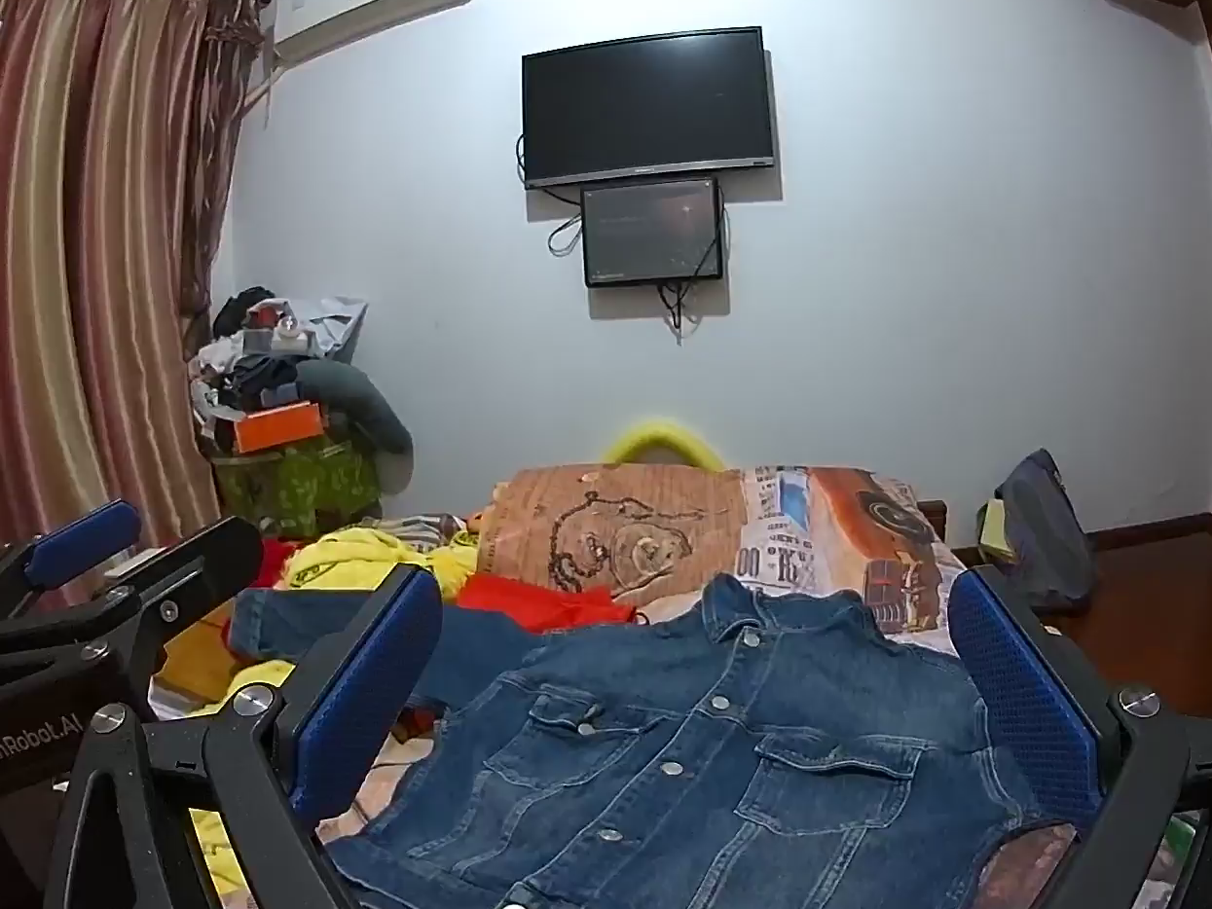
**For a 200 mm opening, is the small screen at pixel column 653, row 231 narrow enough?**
Nope

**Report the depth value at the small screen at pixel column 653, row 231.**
1628 mm

